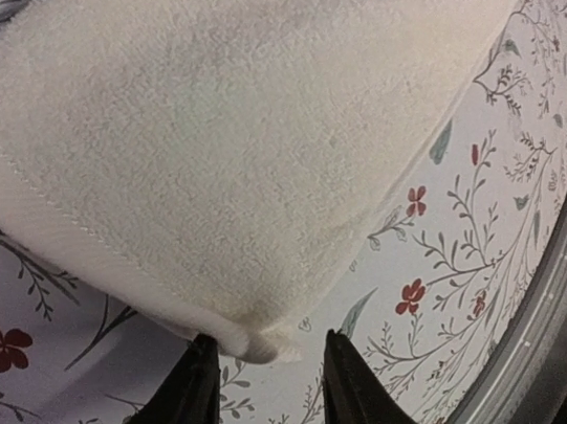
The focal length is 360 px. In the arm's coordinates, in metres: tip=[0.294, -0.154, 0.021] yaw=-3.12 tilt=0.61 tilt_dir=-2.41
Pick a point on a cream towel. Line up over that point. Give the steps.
Cream towel: at (193, 126)
Going straight down, the gripper lands at: (245, 321)
Error right in the image: about -0.015 m
Error up in the image: about 0.063 m
Image right, in the arm's axes = (cos(yaw), sin(yaw)) = (cos(-3.12), sin(-3.12)) = (-1.000, -0.022)
Image up, in the arm's axes = (-sin(yaw), cos(yaw)) = (0.022, -1.000)
Move = error right * image right + error up * image up = -0.015 * (-1.000, -0.022) + 0.063 * (0.022, -1.000) = (0.016, -0.063) m
Target = tip + move = (0.294, -0.154) + (0.016, -0.063) = (0.310, -0.217) m
Length of the move = sqrt(0.016^2 + (-0.063)^2) = 0.065 m
Already lined up (within 0.02 m)? 0.065 >= 0.02, so no
